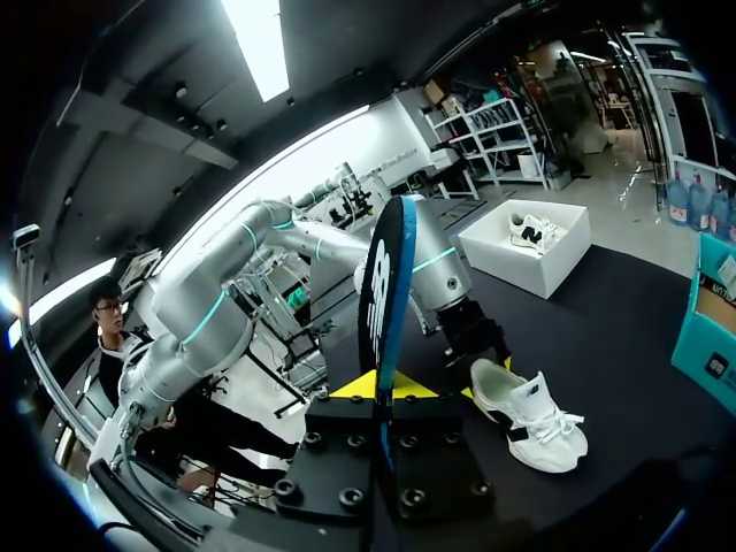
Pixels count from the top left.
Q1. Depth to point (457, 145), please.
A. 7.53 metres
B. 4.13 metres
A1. B.

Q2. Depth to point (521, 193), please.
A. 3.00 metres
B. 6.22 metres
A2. A.

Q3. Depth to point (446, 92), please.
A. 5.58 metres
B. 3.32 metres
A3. B.

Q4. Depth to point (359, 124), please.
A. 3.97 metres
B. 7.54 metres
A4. A.

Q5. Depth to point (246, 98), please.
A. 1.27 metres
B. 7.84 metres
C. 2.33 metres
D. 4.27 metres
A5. C.

